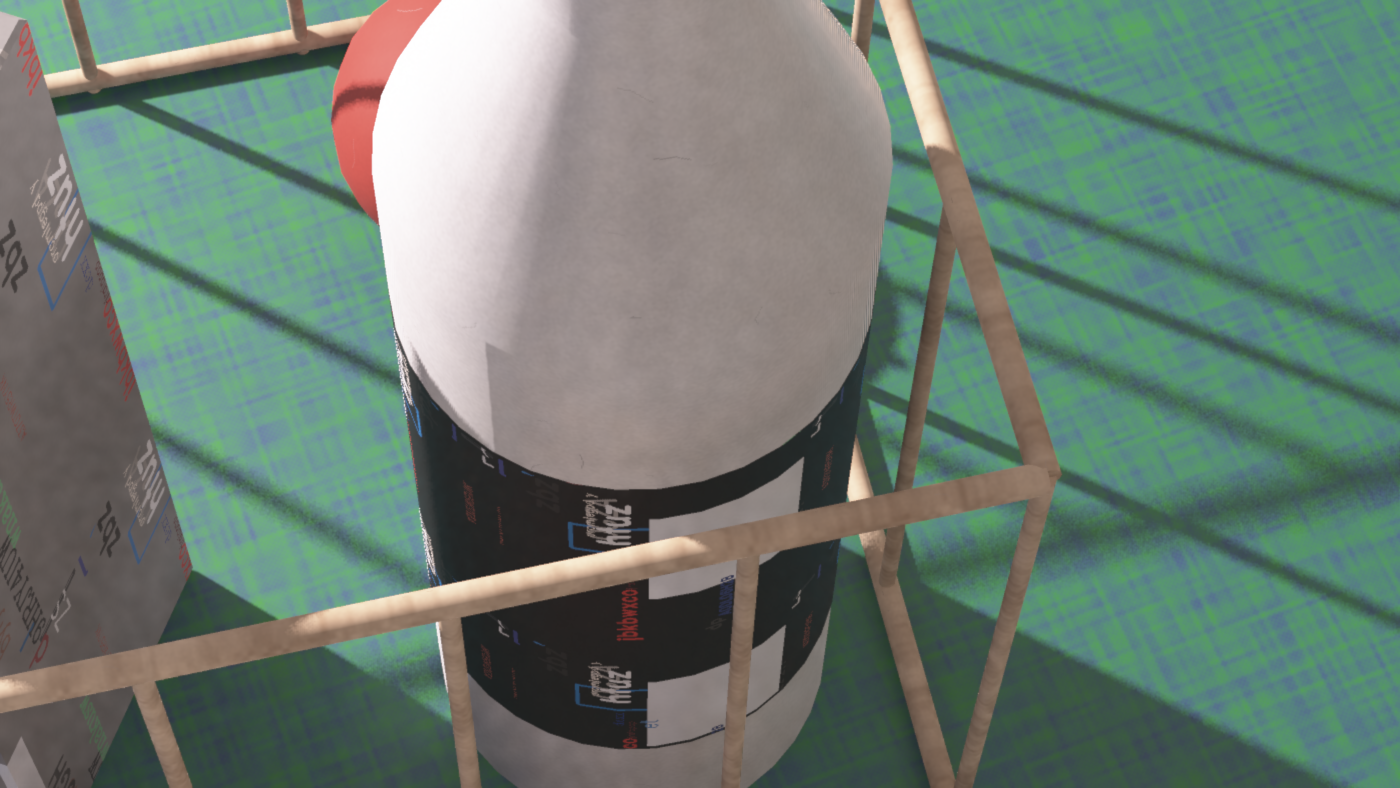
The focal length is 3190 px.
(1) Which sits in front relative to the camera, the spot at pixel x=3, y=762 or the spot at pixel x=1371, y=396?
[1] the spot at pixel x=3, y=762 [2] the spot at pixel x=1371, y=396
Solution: [1] the spot at pixel x=3, y=762
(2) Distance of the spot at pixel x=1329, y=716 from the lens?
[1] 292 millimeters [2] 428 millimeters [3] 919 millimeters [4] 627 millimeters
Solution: [4] 627 millimeters
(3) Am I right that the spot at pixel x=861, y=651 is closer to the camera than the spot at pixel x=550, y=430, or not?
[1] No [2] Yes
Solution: [1] No
